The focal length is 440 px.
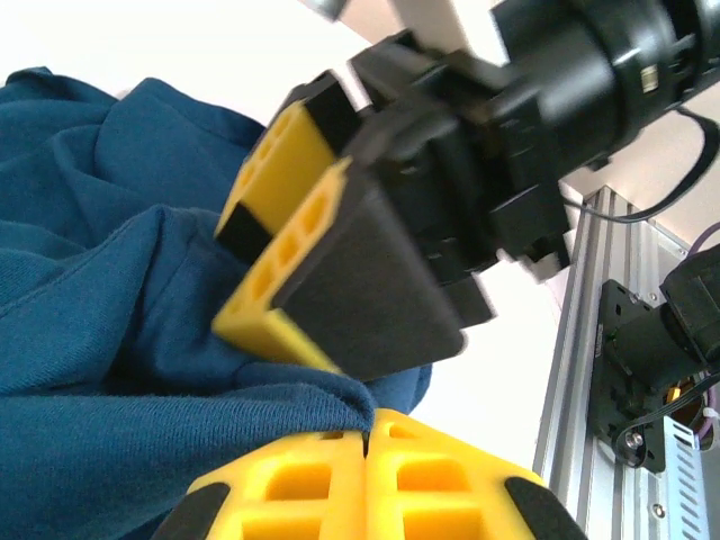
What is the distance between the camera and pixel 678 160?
575 millimetres

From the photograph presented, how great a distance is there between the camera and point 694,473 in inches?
14.76

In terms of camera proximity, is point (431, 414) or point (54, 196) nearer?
point (54, 196)

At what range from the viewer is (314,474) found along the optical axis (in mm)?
72

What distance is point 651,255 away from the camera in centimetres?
56.4

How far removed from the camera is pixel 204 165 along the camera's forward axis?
30.9 cm

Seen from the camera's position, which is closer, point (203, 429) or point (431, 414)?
point (203, 429)

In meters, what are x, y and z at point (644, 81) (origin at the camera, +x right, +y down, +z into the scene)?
(0.076, -0.050, 0.117)

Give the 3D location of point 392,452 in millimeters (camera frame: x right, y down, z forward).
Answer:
(5, 30, 72)

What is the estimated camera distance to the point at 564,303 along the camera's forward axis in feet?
1.426

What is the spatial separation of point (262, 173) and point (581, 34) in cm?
10.6

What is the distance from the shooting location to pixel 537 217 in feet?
0.343

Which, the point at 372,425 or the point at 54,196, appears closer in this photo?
the point at 372,425

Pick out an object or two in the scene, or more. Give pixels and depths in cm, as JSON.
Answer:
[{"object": "t-shirt", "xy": [113, 281], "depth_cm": 11.6}, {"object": "rail", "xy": [574, 371], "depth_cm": 38.4}]

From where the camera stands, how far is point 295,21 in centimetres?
53.6

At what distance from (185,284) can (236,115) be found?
27.5 centimetres

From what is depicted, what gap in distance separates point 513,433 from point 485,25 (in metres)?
0.289

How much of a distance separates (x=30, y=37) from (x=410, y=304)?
41.5 cm
